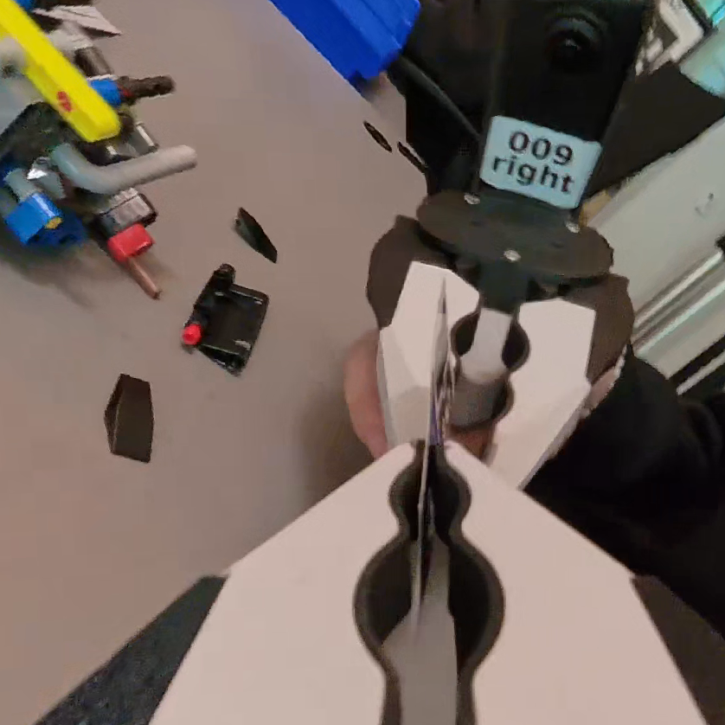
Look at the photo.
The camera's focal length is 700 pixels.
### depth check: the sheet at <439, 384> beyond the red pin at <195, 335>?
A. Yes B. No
B

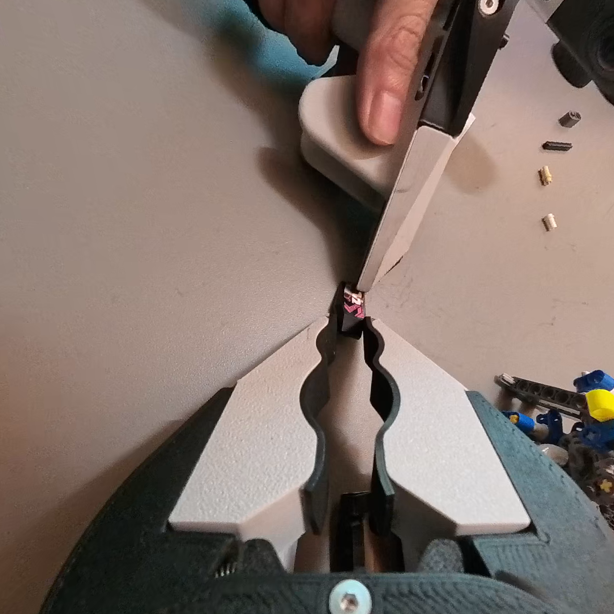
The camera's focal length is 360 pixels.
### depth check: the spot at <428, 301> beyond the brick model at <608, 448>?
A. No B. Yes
B

